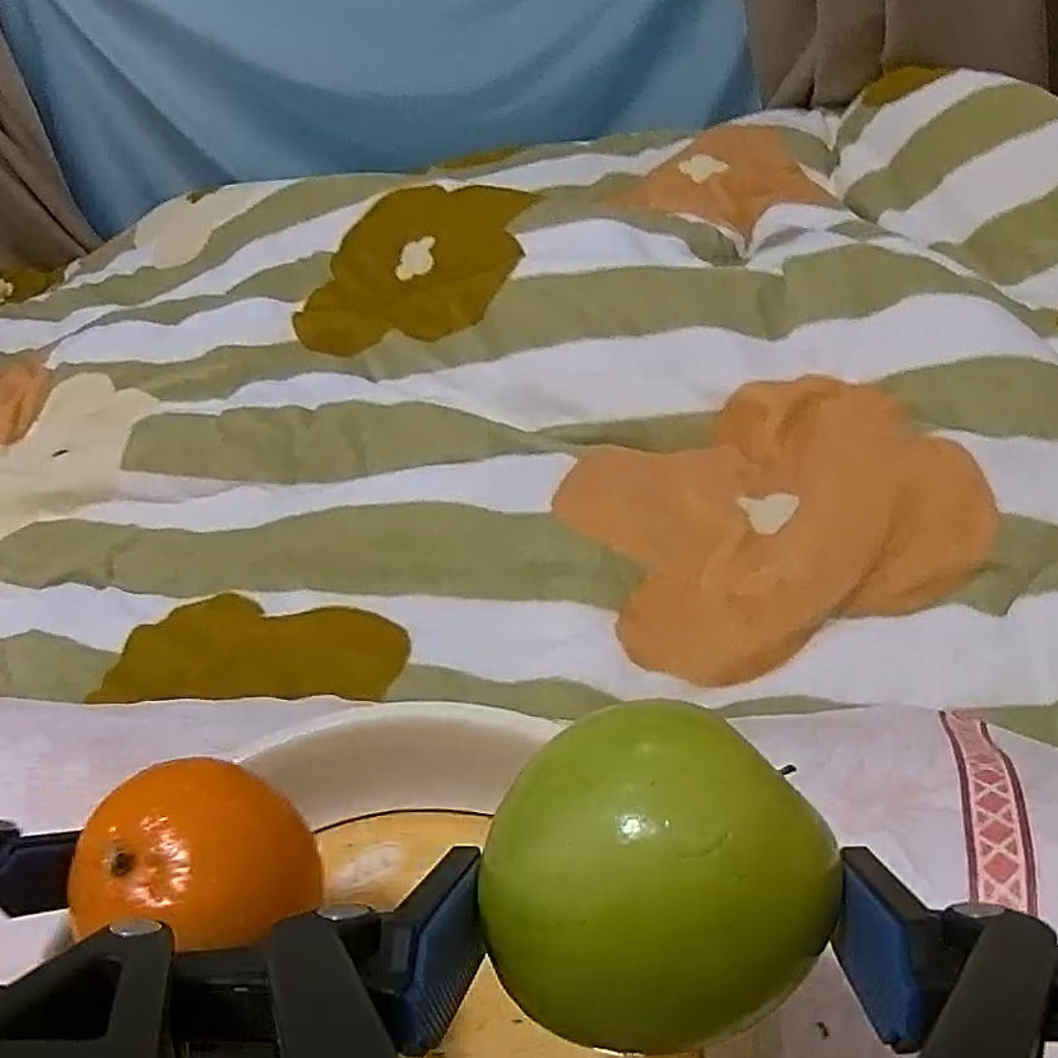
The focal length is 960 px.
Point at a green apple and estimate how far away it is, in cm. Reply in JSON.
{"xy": [655, 890], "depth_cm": 11.4}
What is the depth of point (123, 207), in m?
1.329
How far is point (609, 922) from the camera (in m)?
0.114
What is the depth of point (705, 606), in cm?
55.2
